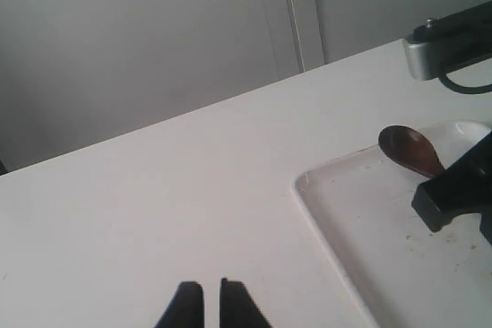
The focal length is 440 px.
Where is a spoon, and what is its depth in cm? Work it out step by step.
Location: (401, 142)
Opposite edges: (404, 167), (421, 134)
Apparent span = √((421 - 404)² + (167 - 134)²) = 37 px
Physical span ≈ 3.4 cm
Distance from the camera = focal length × physical span / apparent span = 440 × 3.4 / 37 = 40.4 cm
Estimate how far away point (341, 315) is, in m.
0.362
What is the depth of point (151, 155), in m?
0.602
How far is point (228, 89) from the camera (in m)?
0.964
